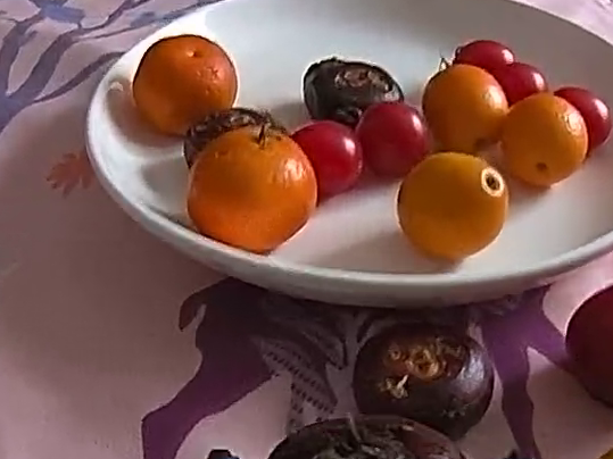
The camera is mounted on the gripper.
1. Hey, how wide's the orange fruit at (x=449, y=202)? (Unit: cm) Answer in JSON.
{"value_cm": 3.7}
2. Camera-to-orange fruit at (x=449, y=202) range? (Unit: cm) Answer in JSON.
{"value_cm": 22.6}
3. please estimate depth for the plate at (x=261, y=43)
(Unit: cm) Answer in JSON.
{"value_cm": 35.3}
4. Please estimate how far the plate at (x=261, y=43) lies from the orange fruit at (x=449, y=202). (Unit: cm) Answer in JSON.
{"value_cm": 18.5}
